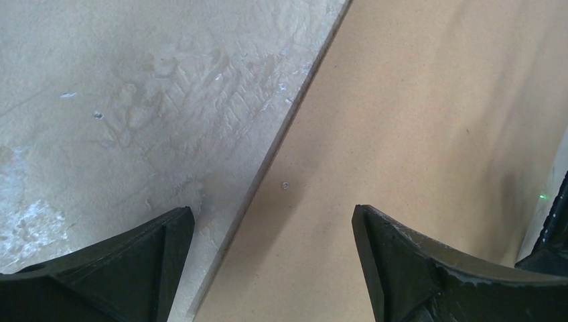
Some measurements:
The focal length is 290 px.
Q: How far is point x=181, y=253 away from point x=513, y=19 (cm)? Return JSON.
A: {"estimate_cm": 33.8}
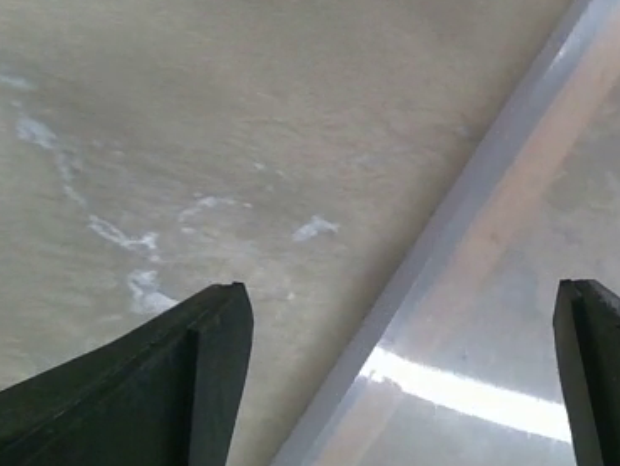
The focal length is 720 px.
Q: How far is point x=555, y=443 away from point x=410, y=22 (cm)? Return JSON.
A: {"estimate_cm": 17.5}
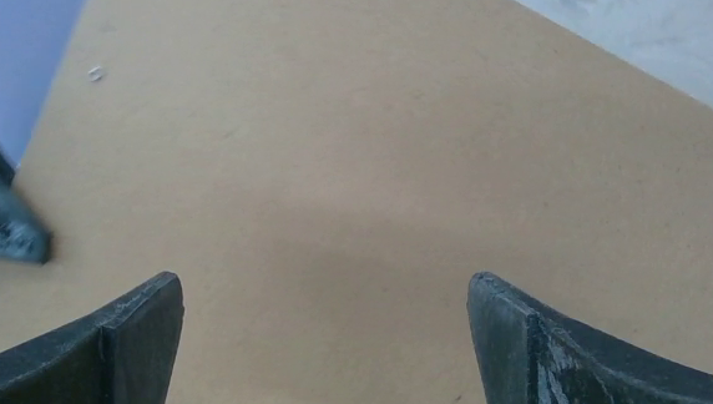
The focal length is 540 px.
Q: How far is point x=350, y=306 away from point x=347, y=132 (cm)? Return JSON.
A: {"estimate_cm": 7.2}
